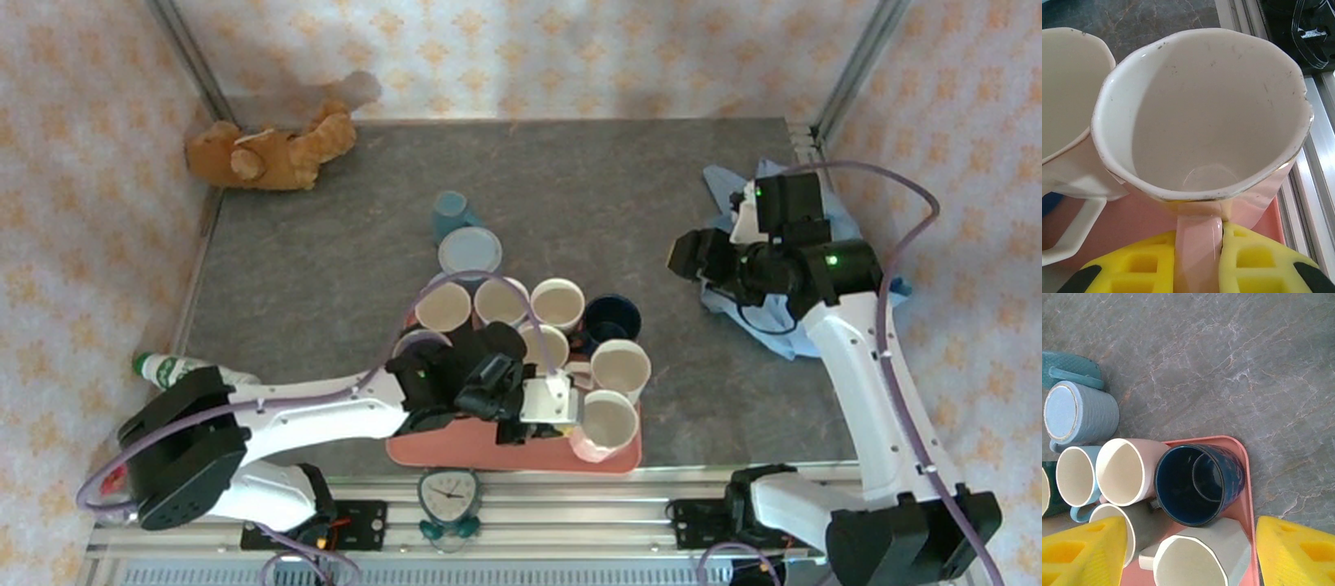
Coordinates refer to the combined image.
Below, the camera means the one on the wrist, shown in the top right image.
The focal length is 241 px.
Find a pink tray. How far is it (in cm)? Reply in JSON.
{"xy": [1140, 216], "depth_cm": 19.5}
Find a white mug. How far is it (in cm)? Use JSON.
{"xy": [1045, 98], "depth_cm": 13.7}
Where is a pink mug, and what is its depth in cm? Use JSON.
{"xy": [1203, 110], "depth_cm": 13.0}
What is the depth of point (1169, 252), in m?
0.070
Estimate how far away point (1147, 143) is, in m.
0.121
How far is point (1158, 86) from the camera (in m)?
0.115
